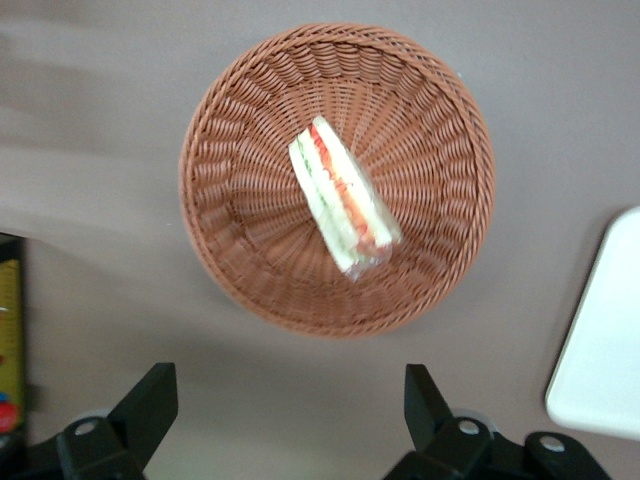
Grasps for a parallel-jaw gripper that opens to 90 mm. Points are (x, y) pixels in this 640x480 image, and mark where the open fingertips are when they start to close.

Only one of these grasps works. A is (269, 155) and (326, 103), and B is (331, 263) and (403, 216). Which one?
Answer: B

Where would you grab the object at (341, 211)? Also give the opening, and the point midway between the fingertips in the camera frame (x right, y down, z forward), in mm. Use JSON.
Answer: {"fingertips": [[314, 236], [385, 193]], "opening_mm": 68, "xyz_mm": [22, -24, 319]}

